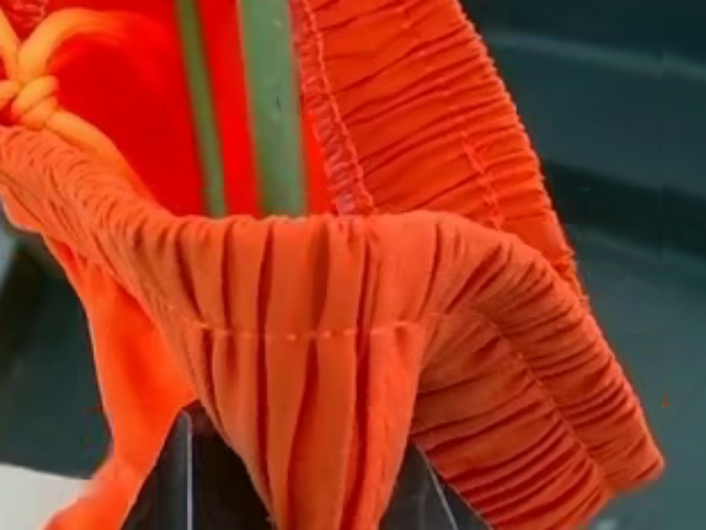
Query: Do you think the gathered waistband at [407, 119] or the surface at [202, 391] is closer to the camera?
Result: surface at [202, 391]
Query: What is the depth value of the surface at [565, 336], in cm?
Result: 9
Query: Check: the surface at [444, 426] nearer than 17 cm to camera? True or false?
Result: True
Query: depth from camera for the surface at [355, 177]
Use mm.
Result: 131
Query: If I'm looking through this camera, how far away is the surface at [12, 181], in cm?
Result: 9
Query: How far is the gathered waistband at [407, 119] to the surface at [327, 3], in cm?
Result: 2
